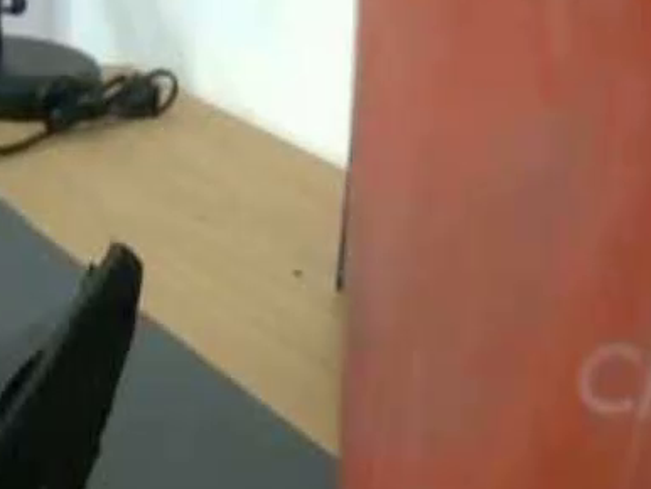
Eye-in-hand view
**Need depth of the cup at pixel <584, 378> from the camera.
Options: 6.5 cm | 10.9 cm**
10.9 cm

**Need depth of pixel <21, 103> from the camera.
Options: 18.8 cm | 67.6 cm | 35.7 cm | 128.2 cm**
67.6 cm

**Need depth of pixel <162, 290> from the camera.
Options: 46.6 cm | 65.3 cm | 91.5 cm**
46.6 cm

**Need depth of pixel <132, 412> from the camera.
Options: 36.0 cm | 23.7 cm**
36.0 cm

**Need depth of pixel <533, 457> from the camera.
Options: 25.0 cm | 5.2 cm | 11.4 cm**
11.4 cm

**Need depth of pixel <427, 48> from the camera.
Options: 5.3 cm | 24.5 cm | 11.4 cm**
11.4 cm

